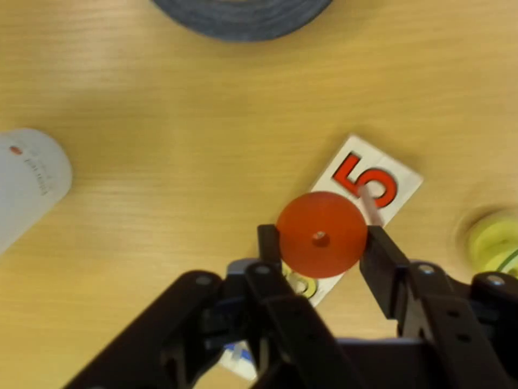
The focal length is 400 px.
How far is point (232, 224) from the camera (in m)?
0.291
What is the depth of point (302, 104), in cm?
25.0
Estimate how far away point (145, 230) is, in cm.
30.5
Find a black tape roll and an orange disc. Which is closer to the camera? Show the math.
Black tape roll: at (244, 20), depth ≈ 19.2 cm
Orange disc: at (320, 223), depth ≈ 16.0 cm
Comparison: 16.0 < 19.2
Closer: orange disc
